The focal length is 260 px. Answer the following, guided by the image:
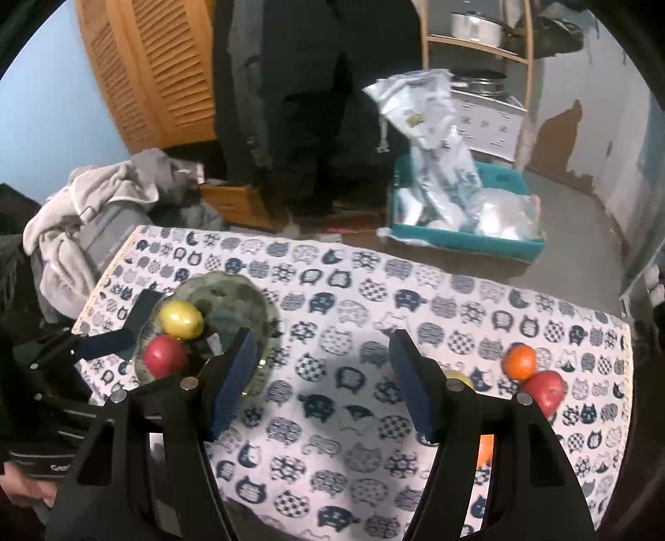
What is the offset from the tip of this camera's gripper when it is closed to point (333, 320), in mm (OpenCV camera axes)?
(15, 31, 206)

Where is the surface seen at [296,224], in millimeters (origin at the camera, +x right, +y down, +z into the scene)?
(-94, -169, 968)

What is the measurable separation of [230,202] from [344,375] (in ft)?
2.775

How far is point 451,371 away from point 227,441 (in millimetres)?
305

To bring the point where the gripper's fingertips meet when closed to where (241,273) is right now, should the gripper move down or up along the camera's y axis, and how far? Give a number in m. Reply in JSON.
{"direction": "up", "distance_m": 0.029}

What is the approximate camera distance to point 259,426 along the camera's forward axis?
258 millimetres

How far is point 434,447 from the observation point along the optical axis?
235mm

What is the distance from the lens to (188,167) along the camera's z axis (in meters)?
0.894

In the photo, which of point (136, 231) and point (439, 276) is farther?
point (136, 231)

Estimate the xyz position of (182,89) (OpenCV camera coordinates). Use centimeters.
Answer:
(-44.0, -56.7, 57.4)

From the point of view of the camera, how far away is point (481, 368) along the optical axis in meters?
0.282

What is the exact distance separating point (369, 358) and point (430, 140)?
425 millimetres

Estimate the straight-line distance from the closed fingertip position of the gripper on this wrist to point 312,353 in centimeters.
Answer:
19.4

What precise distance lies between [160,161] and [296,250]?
2.335 feet

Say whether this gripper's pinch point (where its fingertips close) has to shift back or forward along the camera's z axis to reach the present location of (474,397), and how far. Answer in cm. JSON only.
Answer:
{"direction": "back", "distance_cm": 6.7}

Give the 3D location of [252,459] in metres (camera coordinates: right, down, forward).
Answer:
(-0.079, 0.217, 0.227)

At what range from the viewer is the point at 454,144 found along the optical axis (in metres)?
0.496

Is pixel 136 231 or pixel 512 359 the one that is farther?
pixel 136 231

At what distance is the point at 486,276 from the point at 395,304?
1.003 feet

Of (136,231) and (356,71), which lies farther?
(136,231)

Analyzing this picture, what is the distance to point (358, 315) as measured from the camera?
339 millimetres

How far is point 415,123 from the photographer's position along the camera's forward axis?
0.407 m

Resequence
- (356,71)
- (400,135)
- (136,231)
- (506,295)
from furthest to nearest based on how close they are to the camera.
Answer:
(136,231) > (400,135) > (356,71) > (506,295)

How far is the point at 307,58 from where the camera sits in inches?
14.73

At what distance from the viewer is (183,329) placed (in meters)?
0.346

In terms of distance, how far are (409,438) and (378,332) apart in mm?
148

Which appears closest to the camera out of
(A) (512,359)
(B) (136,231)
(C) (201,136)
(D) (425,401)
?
(D) (425,401)
